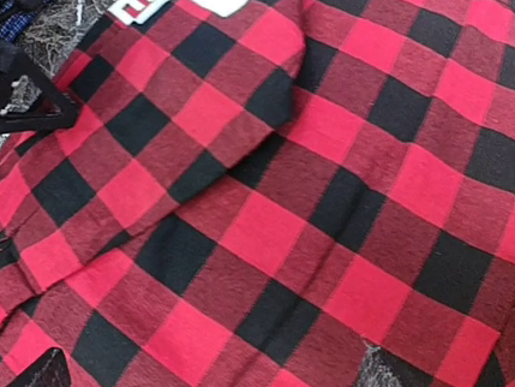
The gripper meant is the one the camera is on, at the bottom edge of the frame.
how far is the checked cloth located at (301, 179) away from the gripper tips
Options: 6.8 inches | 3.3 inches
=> 6.8 inches
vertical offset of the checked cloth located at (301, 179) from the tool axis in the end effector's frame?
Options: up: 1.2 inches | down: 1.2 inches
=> down: 1.2 inches
